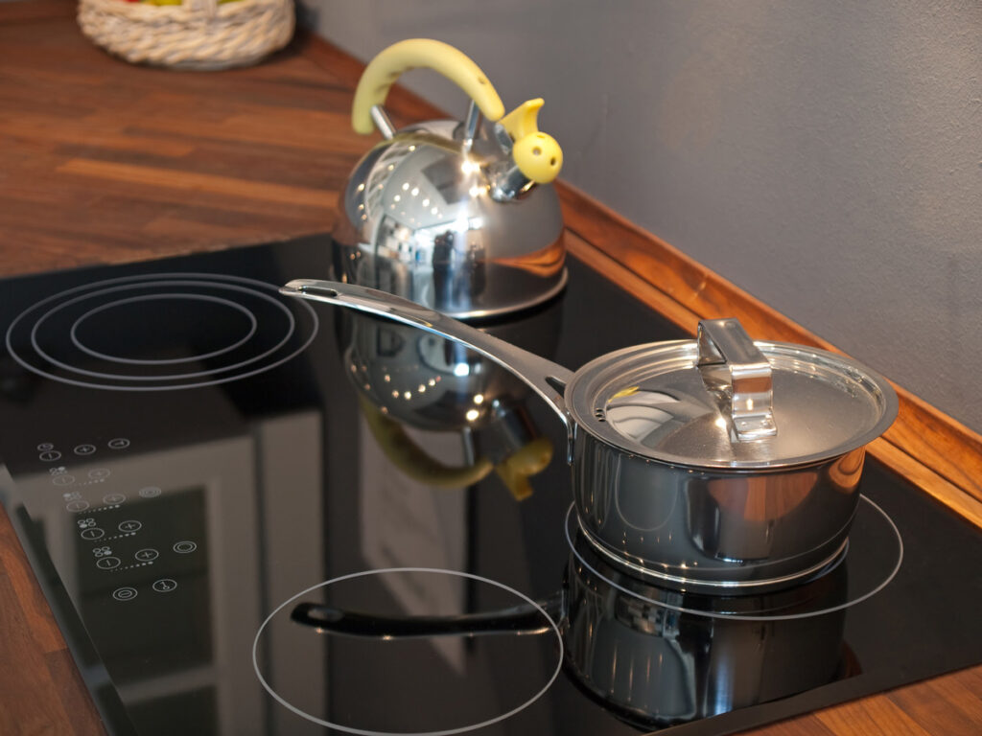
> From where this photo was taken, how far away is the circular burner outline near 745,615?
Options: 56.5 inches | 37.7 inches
37.7 inches
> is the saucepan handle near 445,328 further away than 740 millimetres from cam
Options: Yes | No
Yes
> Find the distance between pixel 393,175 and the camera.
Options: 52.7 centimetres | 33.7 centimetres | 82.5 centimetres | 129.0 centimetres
129.0 centimetres
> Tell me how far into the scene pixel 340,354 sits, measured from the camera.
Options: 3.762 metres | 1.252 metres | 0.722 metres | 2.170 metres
1.252 metres
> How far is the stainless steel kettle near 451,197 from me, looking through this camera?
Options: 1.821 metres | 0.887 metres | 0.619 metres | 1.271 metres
1.271 metres
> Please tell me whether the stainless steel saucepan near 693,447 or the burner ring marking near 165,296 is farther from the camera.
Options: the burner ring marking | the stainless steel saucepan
the burner ring marking
